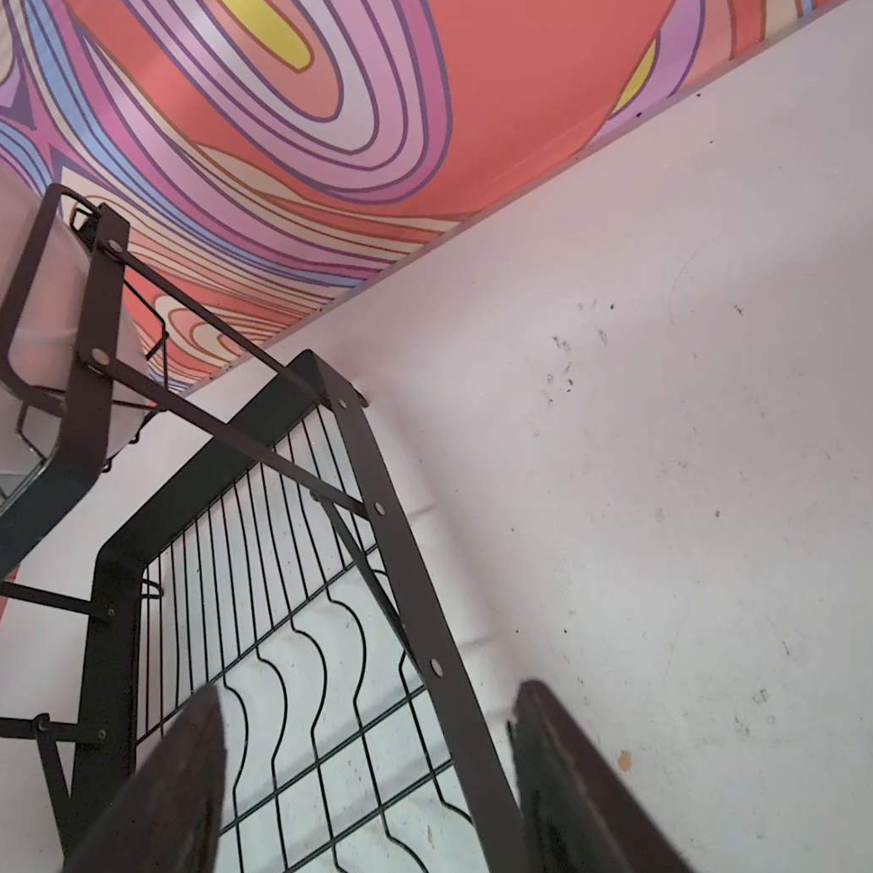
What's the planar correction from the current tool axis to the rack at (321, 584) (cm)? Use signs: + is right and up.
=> (-2.2, -20.1)
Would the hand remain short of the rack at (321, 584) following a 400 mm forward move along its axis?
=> No.
